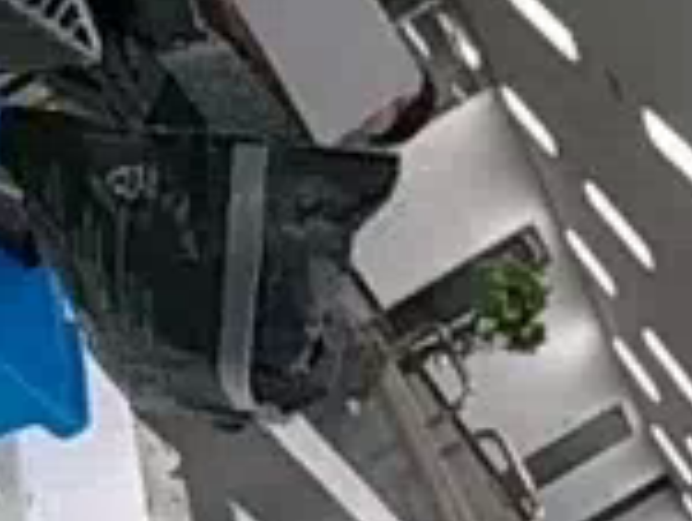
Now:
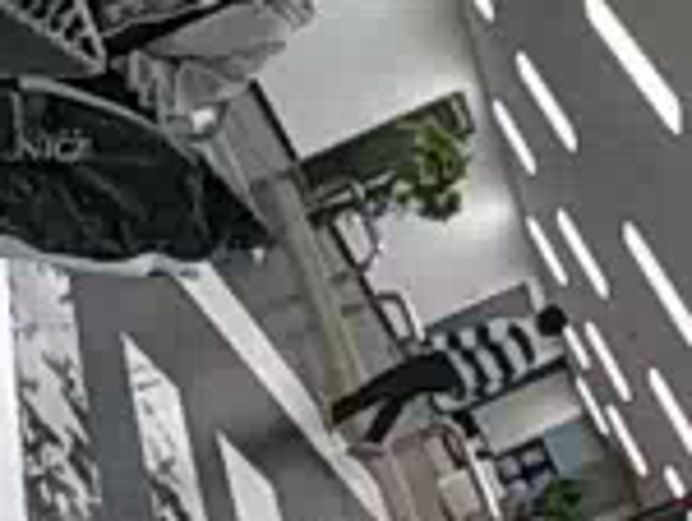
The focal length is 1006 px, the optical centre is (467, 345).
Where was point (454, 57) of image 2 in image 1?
[523, 194]
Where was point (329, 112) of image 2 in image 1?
[409, 261]
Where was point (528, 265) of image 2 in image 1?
[619, 386]
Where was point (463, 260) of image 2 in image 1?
[554, 388]
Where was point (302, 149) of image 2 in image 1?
[385, 300]
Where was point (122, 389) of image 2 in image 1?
out of view
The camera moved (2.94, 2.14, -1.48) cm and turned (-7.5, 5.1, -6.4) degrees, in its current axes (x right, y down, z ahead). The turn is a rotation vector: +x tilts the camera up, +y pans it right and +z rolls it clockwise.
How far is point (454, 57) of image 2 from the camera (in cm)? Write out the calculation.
Match in image 1: (523, 194)
Lens distortion: small
With the camera's turn undone = (523, 194) rotated by (7.5, -5.1, 6.4) degrees = (458, 59)
Disparity in x = 458 - 454 = 4 px, too small to triangulate
Estimated depth: about 841.0 cm
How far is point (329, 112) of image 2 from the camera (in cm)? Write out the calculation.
Match in image 1: (409, 261)
Lens distortion: small
With the camera's turn undone = (409, 261) rotated by (7.5, -5.1, 6.4) degrees = (334, 114)
Disparity in x = 334 - 329 = 5 px, too small to triangulate
Estimated depth: about 847.9 cm
